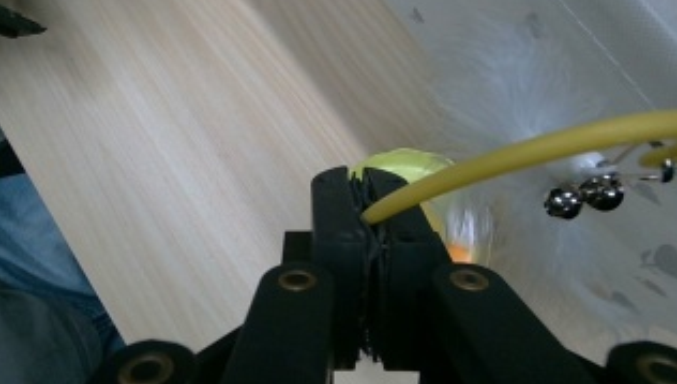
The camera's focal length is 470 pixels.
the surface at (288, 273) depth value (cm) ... 7.7
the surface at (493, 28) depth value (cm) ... 22.5
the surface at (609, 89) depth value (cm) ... 17.7
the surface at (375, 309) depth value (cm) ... 8.7
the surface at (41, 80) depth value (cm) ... 37.9
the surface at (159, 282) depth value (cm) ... 35.8
